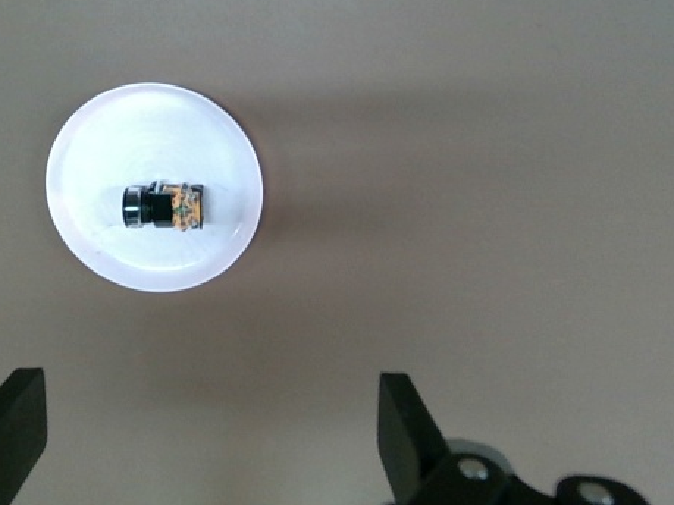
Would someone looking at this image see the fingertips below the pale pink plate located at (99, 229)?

yes

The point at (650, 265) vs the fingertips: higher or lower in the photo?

higher

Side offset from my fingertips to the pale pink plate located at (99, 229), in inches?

left 5.0 inches

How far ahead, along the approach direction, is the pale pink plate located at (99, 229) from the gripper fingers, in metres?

0.347 metres

